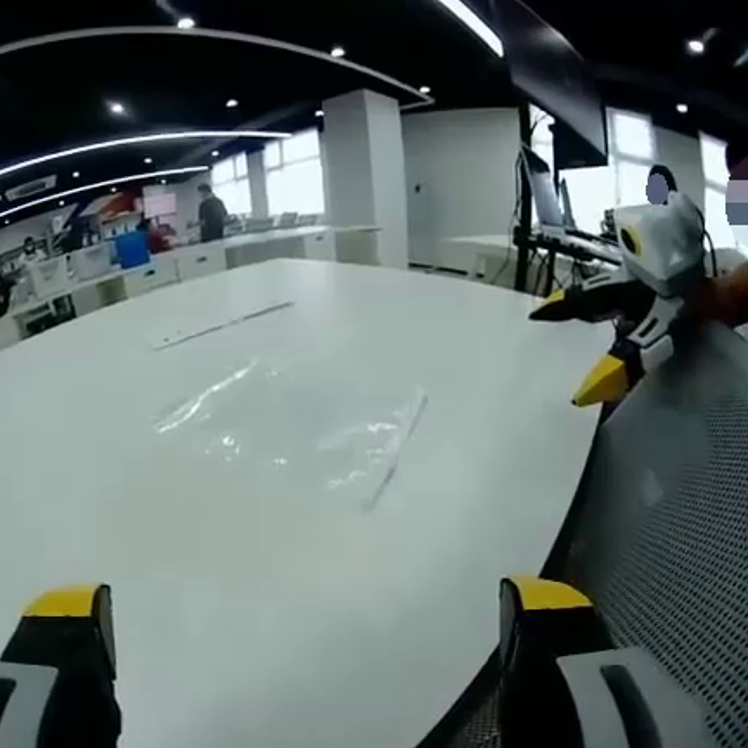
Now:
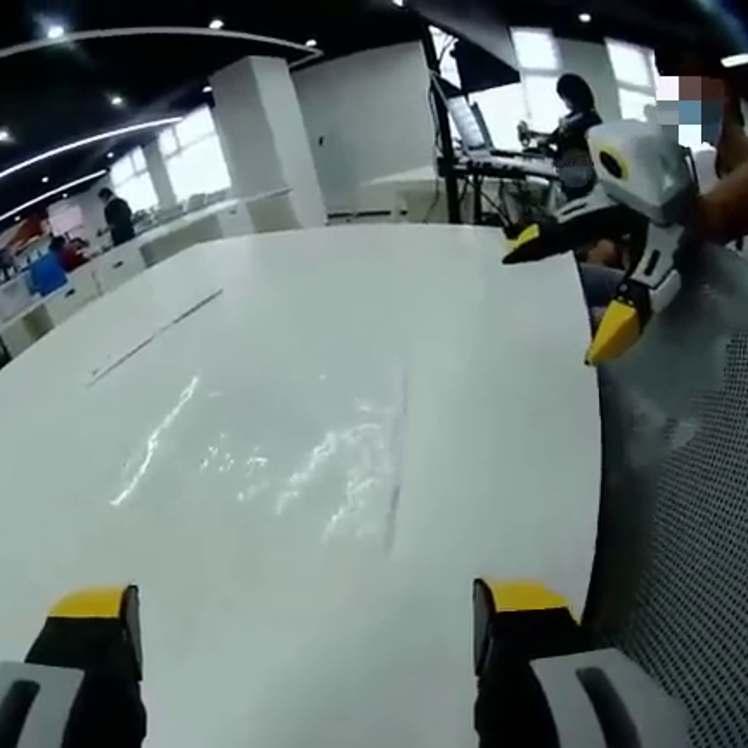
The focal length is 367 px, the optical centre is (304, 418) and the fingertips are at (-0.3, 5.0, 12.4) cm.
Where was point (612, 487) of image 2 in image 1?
[579, 514]
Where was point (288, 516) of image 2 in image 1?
[285, 495]
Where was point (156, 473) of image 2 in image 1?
[182, 438]
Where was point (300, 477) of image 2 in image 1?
[306, 462]
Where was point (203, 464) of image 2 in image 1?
[225, 439]
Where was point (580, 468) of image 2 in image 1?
[551, 496]
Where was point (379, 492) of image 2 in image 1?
[370, 486]
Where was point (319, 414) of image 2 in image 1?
[339, 415]
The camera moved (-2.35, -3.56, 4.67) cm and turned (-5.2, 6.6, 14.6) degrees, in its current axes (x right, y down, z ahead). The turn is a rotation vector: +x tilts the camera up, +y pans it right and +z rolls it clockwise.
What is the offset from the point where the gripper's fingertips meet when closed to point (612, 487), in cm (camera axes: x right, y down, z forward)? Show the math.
In image 1: (579, 514)
Lens distortion: too large to triangulate
Depth ≈ 18.2 cm
Right of the camera ≈ 21.2 cm
Down from the camera ≈ 4.8 cm
From the fingertips = (right, down, depth) − fingertips = (21.2, 4.8, 18.2) − (-0.3, 5.0, 12.4) = (21.5, -0.2, 5.8) cm
If I closed now, would that point be between the fingertips? no
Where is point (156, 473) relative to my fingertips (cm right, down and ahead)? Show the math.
In image 1: (182, 438)
Lens distortion: too large to triangulate
Depth ≈ 30.1 cm
Right of the camera ≈ -13.0 cm
Down from the camera ≈ 4.9 cm
From the fingertips = (right, down, depth) − fingertips = (-13.0, 4.9, 30.1) − (-0.3, 5.0, 12.4) = (-12.7, -0.1, 17.7) cm
If I closed now, would that point be between the fingertips? no
